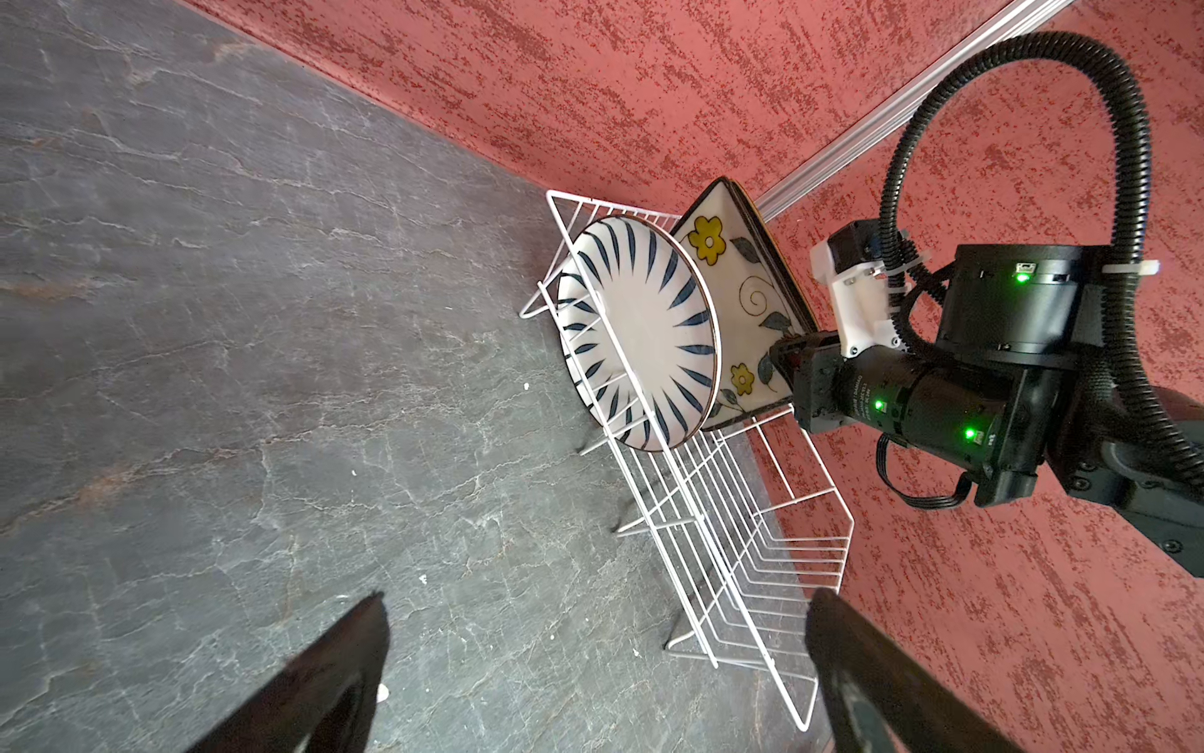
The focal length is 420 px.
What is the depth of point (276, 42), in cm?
38.0
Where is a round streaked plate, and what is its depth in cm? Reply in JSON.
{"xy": [646, 278], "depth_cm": 35.9}
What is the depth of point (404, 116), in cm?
47.0
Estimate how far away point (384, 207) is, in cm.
38.2
